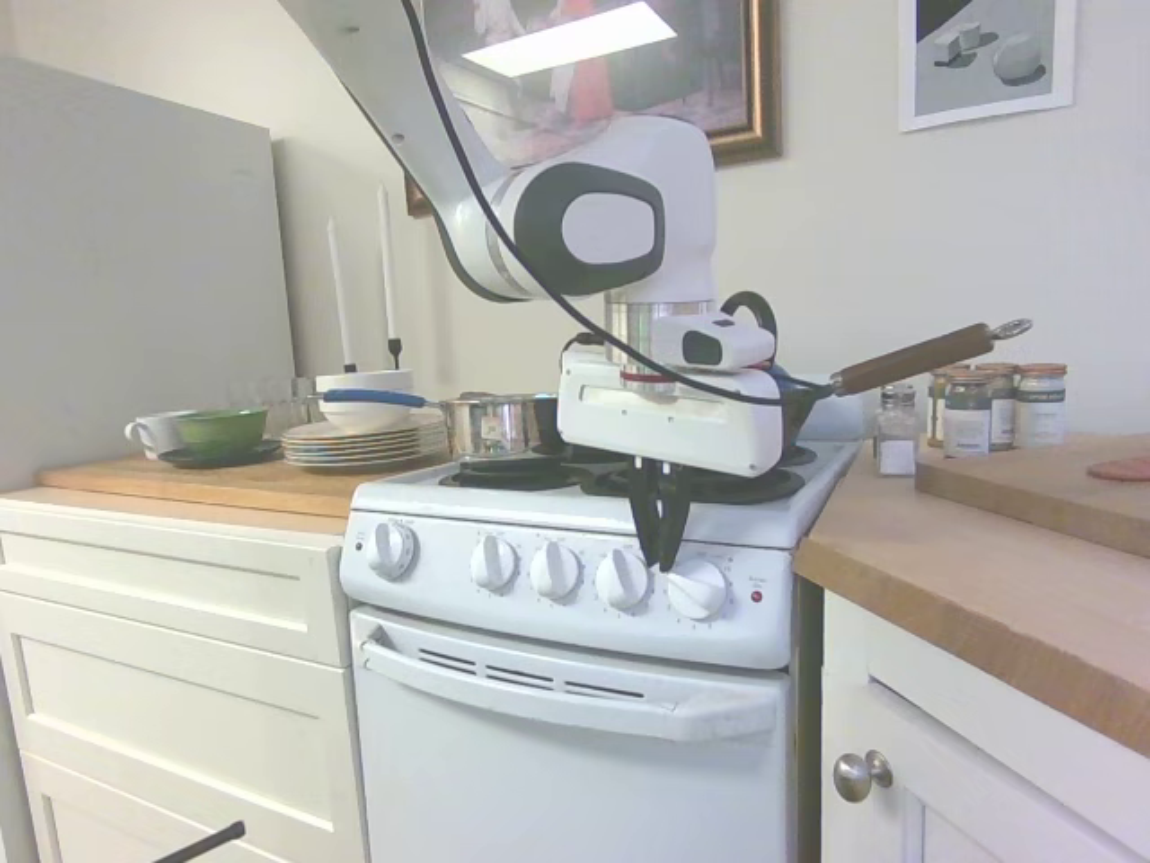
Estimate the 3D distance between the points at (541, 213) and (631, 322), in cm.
11.4
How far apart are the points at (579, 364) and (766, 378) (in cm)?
16.1
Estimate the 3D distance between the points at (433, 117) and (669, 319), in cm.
22.3
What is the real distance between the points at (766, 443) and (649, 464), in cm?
10.7
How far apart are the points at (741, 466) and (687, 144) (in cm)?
22.9
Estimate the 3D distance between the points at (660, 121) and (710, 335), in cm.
15.1
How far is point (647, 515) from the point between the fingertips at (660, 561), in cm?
4.6
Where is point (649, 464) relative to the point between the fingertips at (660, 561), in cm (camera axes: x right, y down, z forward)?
-1.2, -8.4, -2.7
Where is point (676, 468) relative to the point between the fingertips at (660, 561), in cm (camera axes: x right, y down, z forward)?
0.7, -8.2, -4.4
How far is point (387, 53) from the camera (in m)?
0.46
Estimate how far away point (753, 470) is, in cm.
51.0
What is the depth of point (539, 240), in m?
0.45
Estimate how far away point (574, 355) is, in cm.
62.3
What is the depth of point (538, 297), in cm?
49.6
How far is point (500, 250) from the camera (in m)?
0.48
